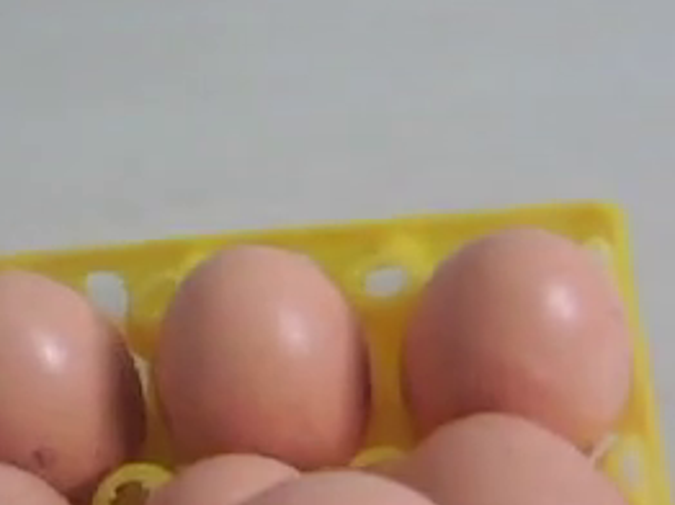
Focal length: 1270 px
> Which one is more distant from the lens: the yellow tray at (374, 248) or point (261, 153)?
point (261, 153)
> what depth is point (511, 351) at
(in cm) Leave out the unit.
22.0
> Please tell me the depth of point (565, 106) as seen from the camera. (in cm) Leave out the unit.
34.2
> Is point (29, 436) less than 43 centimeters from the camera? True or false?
True.
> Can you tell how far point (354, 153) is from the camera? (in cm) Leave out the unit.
34.5
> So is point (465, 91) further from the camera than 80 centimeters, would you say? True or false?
False.
